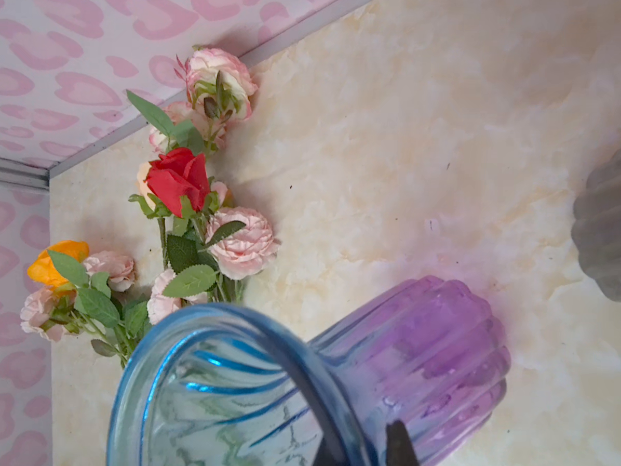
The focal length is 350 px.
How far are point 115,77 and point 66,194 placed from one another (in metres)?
0.25

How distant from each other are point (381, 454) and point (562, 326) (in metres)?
0.22

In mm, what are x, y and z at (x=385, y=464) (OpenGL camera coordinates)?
(16, -47, -72)

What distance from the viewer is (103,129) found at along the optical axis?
23.69 inches

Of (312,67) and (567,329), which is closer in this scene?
(567,329)

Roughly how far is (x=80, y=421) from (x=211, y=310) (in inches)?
23.78

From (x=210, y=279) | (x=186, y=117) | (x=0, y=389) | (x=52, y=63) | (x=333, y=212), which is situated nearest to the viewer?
(x=333, y=212)

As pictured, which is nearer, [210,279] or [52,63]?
[210,279]

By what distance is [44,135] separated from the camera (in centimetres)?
61.3

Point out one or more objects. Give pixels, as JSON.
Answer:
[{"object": "blue-purple vase", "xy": [433, 352]}]

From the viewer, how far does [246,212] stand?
1.201 ft

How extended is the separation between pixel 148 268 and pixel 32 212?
0.37m

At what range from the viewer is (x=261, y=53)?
0.42 m

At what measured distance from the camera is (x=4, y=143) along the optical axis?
2.067 ft

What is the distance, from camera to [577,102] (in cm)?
22.8

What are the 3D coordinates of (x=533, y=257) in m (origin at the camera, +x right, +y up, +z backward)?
(0.165, -0.017, -0.235)

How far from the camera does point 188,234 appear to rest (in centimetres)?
41.7

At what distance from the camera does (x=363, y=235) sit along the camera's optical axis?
0.32 m
